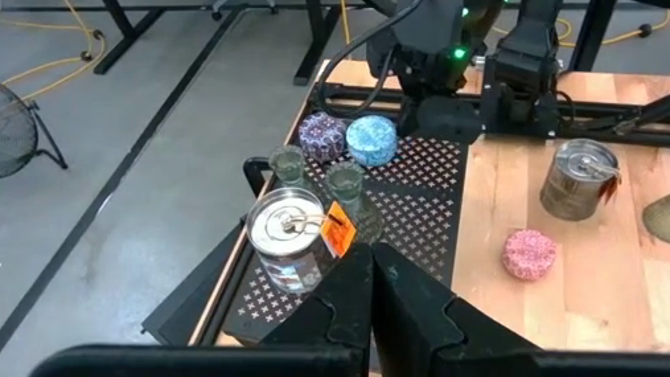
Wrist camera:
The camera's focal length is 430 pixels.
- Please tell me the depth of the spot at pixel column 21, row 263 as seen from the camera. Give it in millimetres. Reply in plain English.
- 1751 millimetres.
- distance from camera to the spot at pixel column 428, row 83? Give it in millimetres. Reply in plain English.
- It's roughly 452 millimetres from the lens.
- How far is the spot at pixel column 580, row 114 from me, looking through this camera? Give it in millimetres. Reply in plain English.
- I'd estimate 714 millimetres.
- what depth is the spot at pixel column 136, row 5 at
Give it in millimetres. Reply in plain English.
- 3151 millimetres from the camera.
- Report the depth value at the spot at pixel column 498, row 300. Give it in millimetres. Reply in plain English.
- It's about 555 millimetres away.
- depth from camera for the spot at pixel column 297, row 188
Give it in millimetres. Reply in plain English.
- Estimated at 418 millimetres.
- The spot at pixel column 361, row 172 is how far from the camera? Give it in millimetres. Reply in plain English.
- Close to 432 millimetres.
